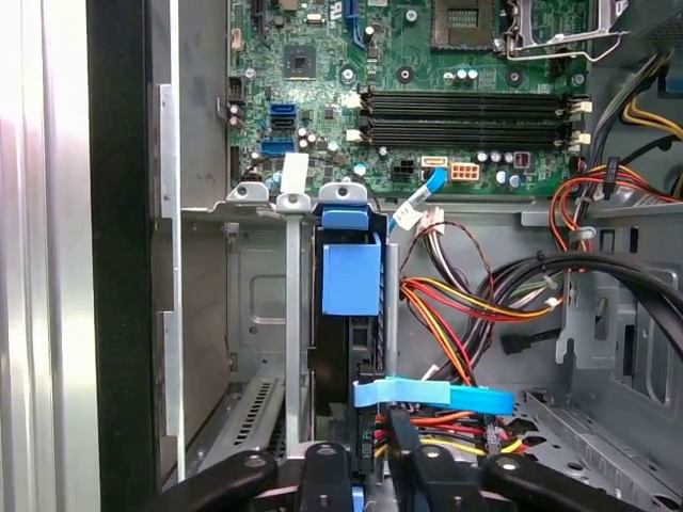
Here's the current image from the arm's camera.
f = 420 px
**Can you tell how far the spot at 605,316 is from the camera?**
Close to 25.3cm.

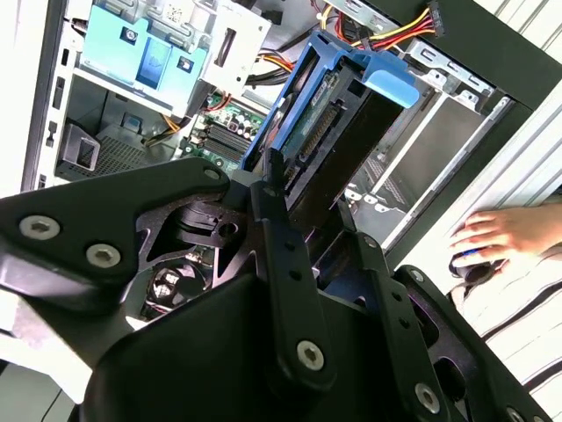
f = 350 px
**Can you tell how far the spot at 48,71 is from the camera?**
Close to 25.8cm.

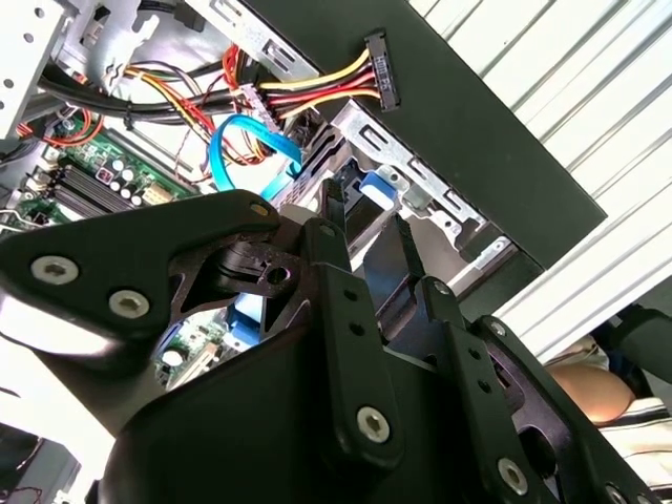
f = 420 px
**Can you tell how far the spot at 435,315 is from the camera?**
Close to 11.2cm.

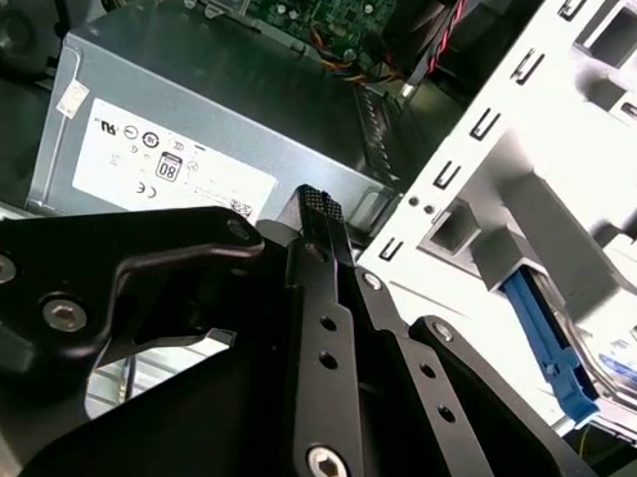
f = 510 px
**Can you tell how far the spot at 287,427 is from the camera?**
Close to 6.6cm.

